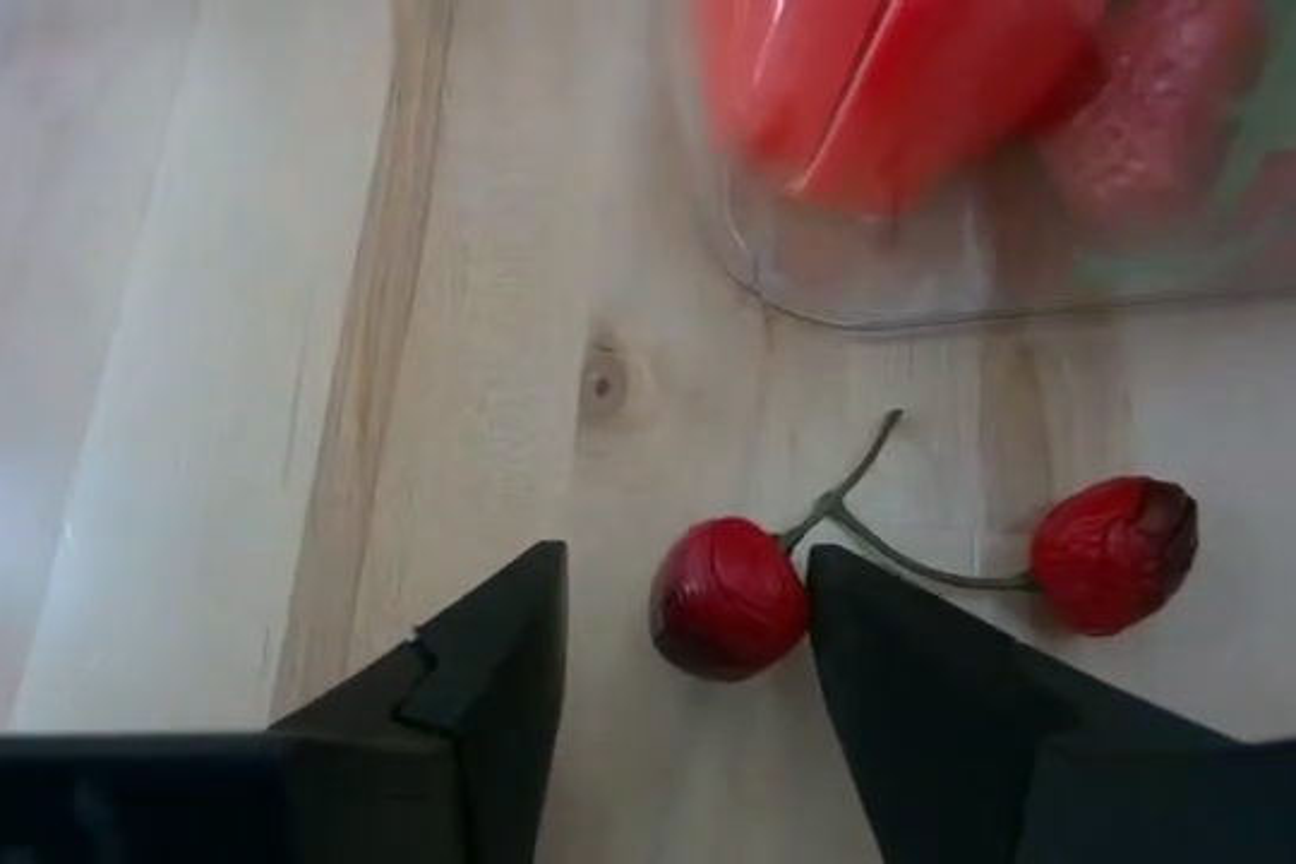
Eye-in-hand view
the small red berry at x=726, y=591 width (real): 2 centimetres
the small red berry at x=726, y=591 depth from viewpoint: 10 centimetres
